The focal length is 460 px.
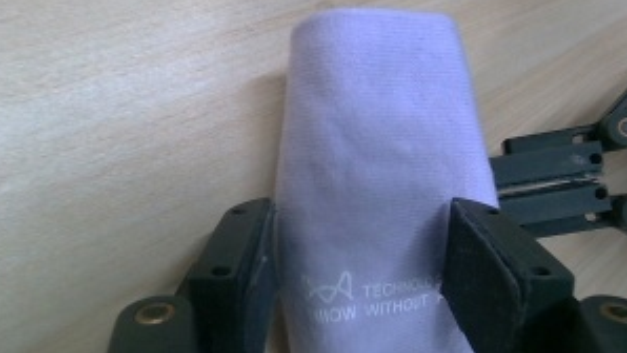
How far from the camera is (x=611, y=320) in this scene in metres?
0.061

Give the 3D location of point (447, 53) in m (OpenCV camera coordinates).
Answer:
(0.027, -0.024, 0.092)

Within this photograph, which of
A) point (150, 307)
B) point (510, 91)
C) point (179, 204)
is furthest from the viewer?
point (510, 91)

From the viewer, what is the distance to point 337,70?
0.085 m

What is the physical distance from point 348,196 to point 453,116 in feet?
0.089

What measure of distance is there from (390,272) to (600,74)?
163 millimetres

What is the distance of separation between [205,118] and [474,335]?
3.02 inches

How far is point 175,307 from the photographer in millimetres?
66

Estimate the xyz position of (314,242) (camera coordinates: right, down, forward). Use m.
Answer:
(0.000, 0.013, 0.087)

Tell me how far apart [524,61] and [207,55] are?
120mm

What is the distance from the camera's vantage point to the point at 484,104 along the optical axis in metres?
0.159

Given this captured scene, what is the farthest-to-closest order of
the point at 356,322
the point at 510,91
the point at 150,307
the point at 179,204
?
the point at 510,91 > the point at 179,204 > the point at 356,322 > the point at 150,307

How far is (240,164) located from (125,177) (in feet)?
0.090

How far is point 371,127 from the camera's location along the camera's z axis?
0.086 meters

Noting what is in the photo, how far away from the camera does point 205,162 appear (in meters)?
0.111

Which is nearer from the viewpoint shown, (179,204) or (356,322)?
(356,322)

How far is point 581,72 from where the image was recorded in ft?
0.617

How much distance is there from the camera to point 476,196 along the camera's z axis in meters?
0.093

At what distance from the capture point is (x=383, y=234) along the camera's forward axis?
0.088 m

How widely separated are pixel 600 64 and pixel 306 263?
0.579ft

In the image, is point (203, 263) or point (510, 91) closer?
point (203, 263)

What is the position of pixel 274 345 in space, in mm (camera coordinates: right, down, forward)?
(-10, 43, 112)

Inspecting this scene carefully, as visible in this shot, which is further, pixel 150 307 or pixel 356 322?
pixel 356 322
